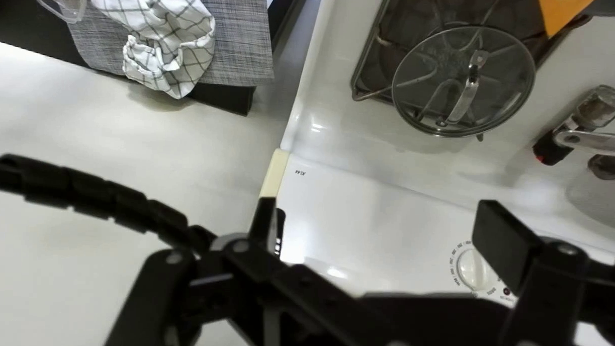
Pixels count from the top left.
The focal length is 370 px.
> Calculate the distance from the spot at (467,93) to the surface at (142,72). I need it in m.
Somewhere around 0.614 meters.
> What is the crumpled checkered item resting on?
It is resting on a grey woven-looking mat.
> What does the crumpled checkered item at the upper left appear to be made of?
It appears to be made of fabric.
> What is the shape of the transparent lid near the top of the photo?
The lid is round.
> Compare the depth of the spot at (467,93) and the surface at (264,162); which is closer to the camera?
The spot at (467,93) is closer to the camera.
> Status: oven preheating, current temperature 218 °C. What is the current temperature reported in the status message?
The reported temperature is 218 °C.
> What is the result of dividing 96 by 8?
The result of dividing 96 by 8 is 12.
